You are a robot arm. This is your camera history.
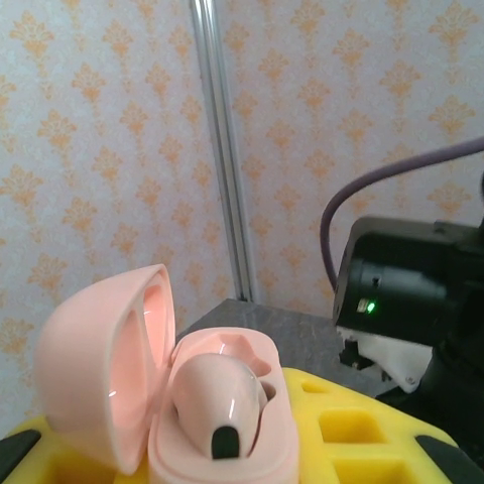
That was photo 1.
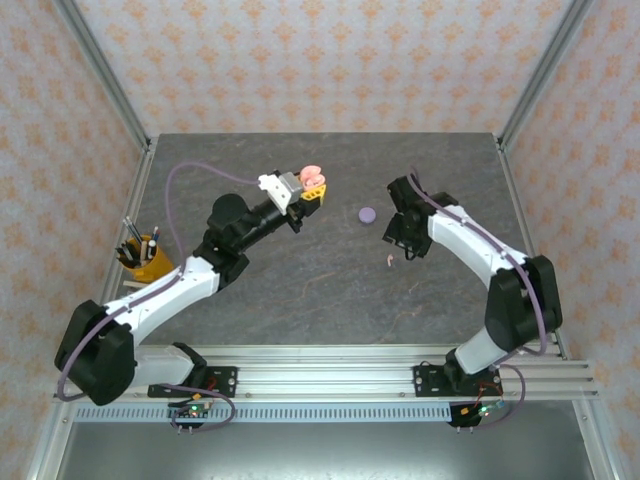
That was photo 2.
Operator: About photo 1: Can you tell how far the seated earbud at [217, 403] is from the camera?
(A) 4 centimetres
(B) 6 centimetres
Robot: B
